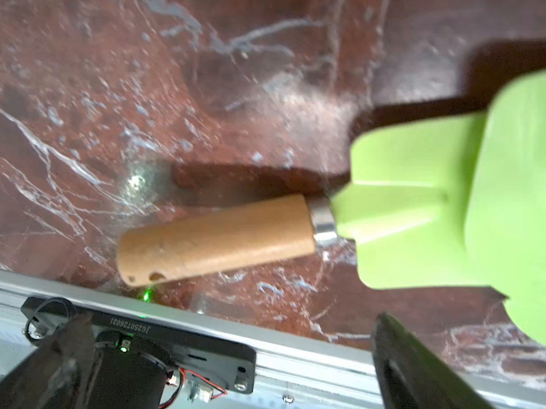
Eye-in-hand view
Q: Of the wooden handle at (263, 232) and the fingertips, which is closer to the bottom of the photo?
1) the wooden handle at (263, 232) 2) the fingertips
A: 2
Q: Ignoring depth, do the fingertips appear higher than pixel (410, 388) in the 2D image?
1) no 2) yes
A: 2
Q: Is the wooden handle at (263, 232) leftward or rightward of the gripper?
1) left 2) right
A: 2
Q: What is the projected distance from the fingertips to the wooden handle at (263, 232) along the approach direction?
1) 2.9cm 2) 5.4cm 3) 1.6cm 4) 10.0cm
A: 1
